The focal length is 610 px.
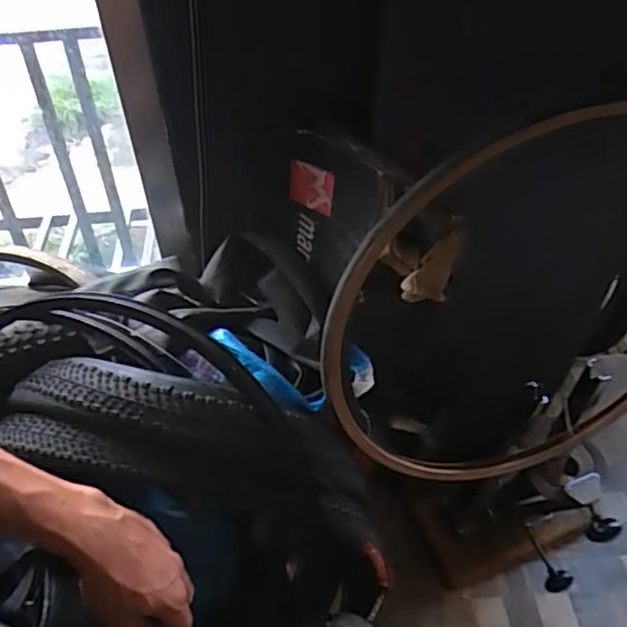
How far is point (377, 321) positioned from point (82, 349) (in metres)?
0.43

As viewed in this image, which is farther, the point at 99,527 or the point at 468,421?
the point at 468,421

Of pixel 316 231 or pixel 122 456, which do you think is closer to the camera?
pixel 122 456

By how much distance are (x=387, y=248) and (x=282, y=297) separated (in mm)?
238

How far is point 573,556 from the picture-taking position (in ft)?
4.41

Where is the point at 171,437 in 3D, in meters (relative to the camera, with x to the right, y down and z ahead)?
(-0.180, 0.155, 0.776)

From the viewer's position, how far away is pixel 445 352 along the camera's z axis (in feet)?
2.98

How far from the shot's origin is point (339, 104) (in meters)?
0.92

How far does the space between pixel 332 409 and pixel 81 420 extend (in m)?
0.34

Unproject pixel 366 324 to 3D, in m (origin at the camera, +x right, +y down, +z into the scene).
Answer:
(0.073, 0.014, 0.879)

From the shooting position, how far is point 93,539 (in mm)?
468

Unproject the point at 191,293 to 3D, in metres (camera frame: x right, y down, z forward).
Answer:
(-0.188, -0.032, 0.924)

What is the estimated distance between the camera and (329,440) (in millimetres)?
865

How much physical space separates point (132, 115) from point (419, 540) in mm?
998

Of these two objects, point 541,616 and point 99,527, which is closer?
point 99,527

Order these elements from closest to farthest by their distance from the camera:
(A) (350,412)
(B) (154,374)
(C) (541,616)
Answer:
(B) (154,374) → (A) (350,412) → (C) (541,616)

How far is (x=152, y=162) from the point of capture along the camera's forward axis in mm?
932

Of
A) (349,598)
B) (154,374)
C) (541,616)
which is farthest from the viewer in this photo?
(541,616)

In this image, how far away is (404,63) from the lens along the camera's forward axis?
0.87 meters

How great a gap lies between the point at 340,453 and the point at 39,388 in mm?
429

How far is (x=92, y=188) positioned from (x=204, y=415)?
6.966 ft

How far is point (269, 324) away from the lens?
0.92 metres

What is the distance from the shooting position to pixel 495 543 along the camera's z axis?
4.265 ft
